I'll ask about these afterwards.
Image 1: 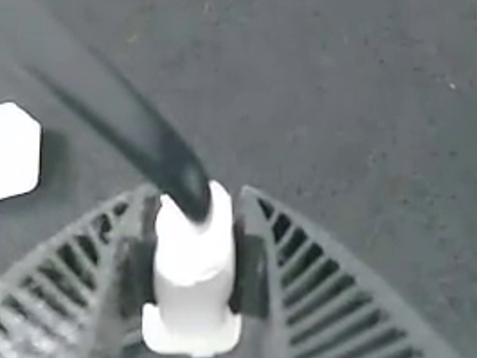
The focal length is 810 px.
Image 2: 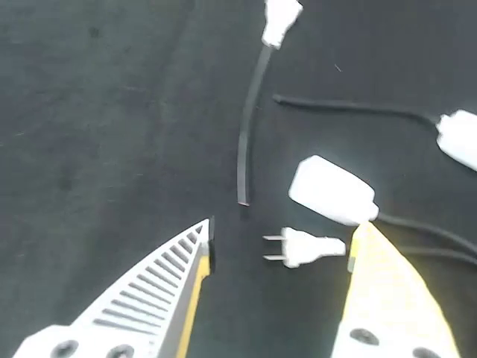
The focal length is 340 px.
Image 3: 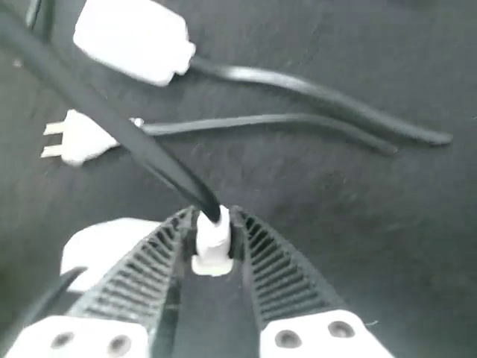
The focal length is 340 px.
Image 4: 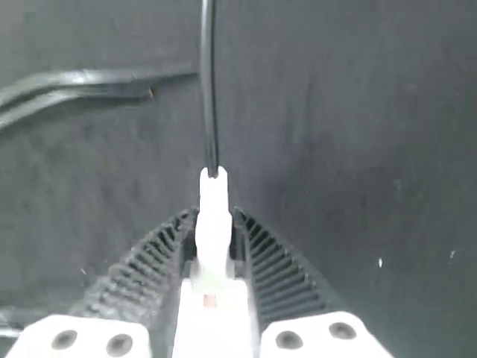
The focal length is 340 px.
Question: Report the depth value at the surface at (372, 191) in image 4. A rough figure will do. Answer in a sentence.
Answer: It's roughly 16 cm from the lens.

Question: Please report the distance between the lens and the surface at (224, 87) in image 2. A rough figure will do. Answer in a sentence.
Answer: The camera is 23 cm from the surface at (224, 87) in image 2.

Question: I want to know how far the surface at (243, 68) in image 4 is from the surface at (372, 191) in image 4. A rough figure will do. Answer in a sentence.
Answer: It comes to 9 cm.

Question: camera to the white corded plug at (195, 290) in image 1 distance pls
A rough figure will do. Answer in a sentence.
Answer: I'd estimate 12 cm.

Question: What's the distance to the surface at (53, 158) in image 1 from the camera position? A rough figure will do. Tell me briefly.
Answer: Estimated at 30 cm.

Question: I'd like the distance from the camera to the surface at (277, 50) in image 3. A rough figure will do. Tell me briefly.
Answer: Roughly 17 cm.

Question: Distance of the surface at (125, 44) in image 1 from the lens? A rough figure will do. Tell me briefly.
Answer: Close to 32 cm.

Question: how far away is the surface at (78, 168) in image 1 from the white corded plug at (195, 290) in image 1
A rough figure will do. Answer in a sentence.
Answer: That's roughly 19 cm.

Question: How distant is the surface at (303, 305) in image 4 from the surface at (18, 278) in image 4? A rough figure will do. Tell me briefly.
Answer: ~15 cm

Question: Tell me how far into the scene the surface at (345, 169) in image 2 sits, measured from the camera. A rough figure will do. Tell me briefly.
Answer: 23 cm, roughly.

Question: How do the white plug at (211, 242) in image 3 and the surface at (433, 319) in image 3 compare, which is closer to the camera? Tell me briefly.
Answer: Going with the white plug at (211, 242) in image 3.

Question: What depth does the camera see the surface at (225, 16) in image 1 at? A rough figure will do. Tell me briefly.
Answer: About 31 cm from the camera.

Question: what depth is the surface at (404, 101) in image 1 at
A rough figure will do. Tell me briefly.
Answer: Estimated at 27 cm.

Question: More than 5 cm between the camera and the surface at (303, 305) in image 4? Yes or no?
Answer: yes

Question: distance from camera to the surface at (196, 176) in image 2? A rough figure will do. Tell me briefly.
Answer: 21 cm, roughly.

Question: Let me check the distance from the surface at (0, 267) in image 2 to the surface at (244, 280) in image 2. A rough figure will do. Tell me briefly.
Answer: Approximately 14 cm.

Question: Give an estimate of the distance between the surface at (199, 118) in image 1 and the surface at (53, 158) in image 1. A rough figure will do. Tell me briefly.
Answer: Estimated: 6 cm.

